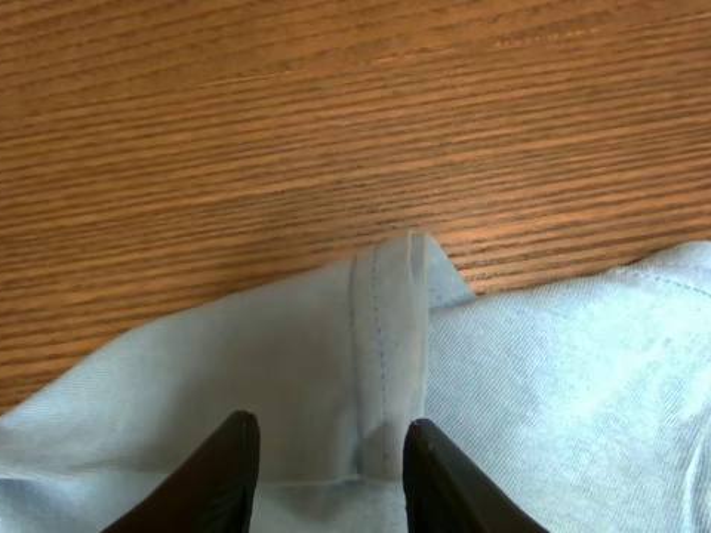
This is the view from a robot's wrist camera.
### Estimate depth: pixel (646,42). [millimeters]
About 151mm

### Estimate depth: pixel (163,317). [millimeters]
About 134mm

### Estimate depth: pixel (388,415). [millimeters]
About 120mm

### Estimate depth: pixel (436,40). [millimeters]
About 151mm

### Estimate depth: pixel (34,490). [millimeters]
About 120mm

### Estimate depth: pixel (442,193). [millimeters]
About 142mm

